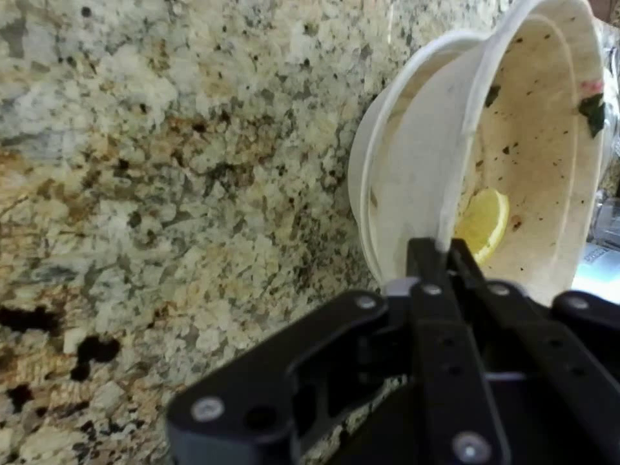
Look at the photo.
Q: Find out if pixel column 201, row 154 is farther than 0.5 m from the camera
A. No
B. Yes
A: A
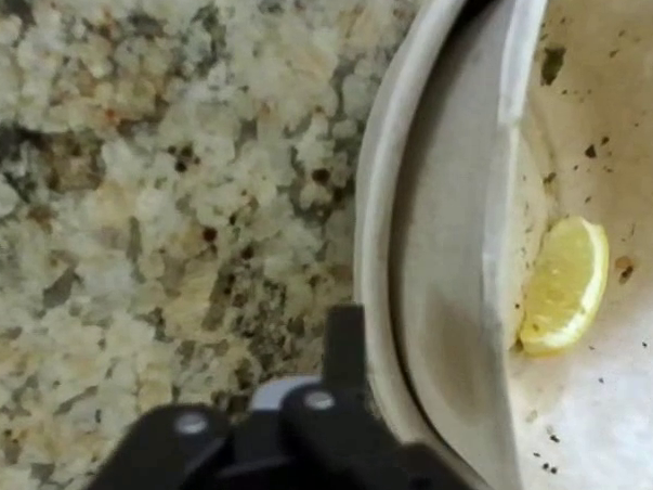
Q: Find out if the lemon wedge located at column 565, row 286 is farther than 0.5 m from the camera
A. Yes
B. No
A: B
